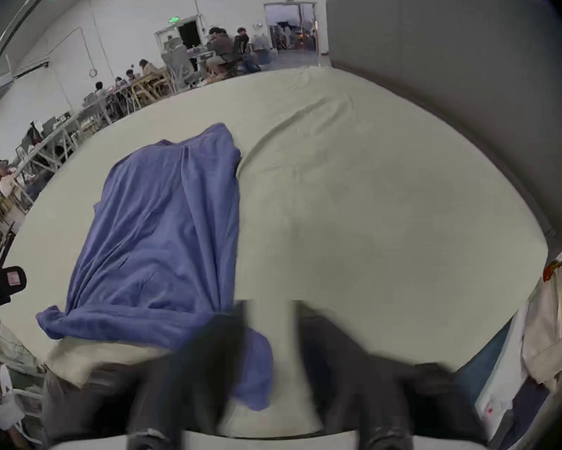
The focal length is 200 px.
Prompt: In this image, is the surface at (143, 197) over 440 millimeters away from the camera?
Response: No.

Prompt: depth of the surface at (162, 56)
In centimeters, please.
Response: Around 193.5 centimeters.

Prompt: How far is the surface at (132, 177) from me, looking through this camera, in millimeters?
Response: Around 304 millimeters.

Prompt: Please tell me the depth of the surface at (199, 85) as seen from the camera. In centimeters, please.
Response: Around 287.1 centimeters.

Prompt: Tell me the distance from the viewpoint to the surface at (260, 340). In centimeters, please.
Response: Around 16.9 centimeters.

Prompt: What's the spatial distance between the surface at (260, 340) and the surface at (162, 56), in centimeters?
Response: Around 371.6 centimeters.

